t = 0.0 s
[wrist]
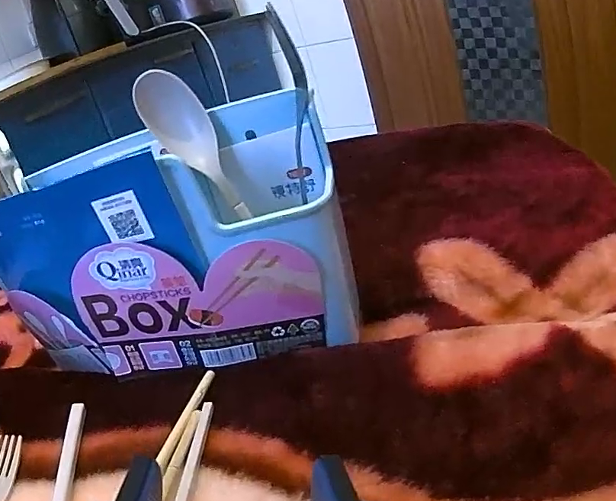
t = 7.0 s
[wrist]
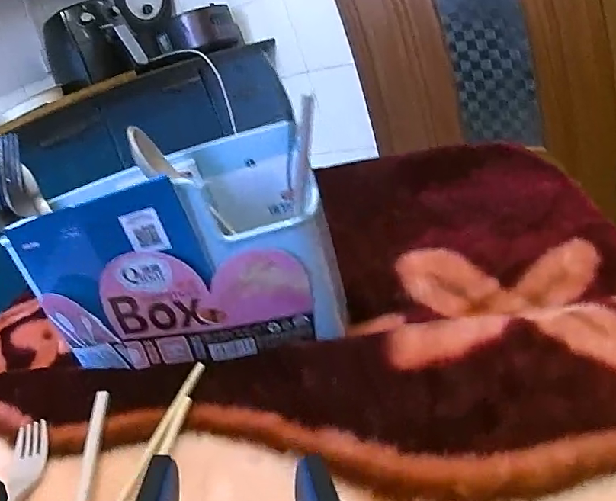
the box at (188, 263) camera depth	0.230 meters
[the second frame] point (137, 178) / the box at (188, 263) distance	0.084 meters
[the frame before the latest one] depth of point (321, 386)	0.191 meters
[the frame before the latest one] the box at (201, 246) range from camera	0.189 meters
